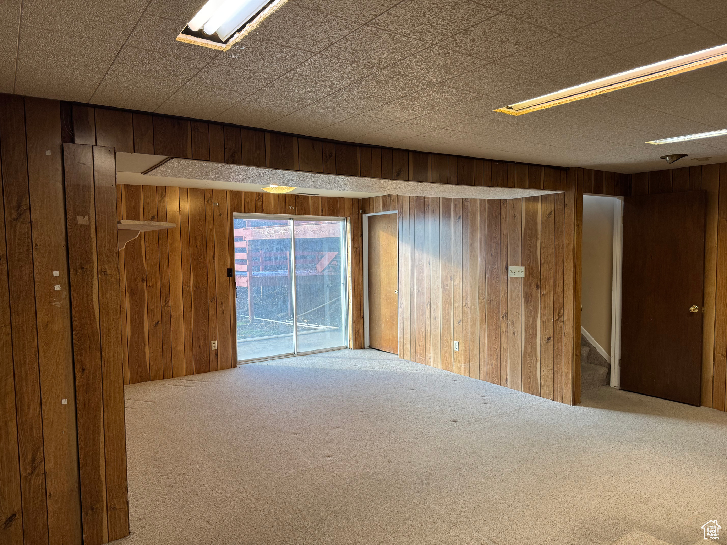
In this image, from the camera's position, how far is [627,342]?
4.91 meters

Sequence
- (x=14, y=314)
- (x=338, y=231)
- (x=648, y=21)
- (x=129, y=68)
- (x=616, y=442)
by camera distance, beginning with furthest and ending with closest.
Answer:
1. (x=338, y=231)
2. (x=616, y=442)
3. (x=14, y=314)
4. (x=129, y=68)
5. (x=648, y=21)

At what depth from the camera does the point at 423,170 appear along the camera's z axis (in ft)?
11.6

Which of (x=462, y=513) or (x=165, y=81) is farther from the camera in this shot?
(x=462, y=513)

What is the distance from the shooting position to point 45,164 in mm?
2230

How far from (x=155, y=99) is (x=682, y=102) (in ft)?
8.09

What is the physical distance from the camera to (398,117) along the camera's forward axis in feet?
8.32

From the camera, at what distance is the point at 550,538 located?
7.87ft

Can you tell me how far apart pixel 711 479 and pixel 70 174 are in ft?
13.2

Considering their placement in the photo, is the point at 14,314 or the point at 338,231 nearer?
the point at 14,314

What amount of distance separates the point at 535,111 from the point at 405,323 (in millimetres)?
4222

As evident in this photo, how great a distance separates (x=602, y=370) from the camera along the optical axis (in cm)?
511

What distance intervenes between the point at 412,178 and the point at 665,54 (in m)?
1.91

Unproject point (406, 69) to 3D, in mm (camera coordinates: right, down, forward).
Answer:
(165, -774, 1835)

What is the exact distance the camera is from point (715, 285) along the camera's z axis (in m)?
4.28

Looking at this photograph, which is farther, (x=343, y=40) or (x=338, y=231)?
(x=338, y=231)

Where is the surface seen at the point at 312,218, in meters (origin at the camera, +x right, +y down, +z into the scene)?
(-0.70, -0.75, 6.68)

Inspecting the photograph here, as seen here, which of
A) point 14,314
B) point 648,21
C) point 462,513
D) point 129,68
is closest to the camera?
point 648,21

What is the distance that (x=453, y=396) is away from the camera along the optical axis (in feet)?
15.5

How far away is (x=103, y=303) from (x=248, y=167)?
1.08 metres

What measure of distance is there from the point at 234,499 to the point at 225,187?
3750 mm

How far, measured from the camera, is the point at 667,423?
3949 millimetres

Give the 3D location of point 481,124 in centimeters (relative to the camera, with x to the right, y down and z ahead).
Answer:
(66, -82, 268)
